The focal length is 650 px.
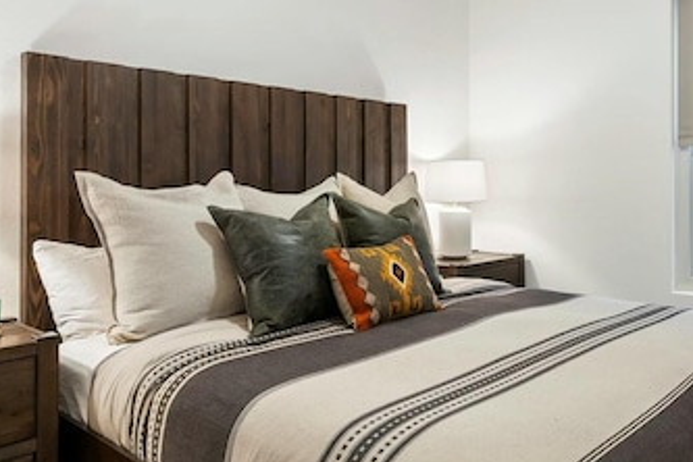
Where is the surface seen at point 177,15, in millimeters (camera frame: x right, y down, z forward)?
(-698, -918, 2837)

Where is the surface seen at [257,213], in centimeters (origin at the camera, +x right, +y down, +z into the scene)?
(-32, -7, 253)

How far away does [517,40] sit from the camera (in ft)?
12.7

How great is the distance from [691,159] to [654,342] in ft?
5.94

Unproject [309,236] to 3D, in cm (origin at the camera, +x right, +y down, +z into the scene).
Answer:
(-12, 1, 236)

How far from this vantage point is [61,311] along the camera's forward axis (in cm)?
236

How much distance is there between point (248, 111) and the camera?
2963mm

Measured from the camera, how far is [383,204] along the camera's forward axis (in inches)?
115

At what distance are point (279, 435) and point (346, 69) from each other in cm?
242

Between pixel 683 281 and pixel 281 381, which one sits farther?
pixel 683 281

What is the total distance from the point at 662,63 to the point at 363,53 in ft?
5.31

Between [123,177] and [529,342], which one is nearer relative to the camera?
[529,342]

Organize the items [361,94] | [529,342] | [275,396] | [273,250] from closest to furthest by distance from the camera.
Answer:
[275,396] < [529,342] < [273,250] < [361,94]

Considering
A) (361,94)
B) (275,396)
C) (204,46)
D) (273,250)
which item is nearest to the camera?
(275,396)

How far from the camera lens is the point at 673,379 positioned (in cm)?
156

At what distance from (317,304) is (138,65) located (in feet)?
4.17

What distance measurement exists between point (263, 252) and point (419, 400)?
3.06 feet

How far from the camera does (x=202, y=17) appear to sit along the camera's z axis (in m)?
2.91

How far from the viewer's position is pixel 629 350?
177 cm

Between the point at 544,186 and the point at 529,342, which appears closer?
the point at 529,342

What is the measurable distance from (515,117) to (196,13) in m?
1.98

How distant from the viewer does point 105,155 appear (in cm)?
258

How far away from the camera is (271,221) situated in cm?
233
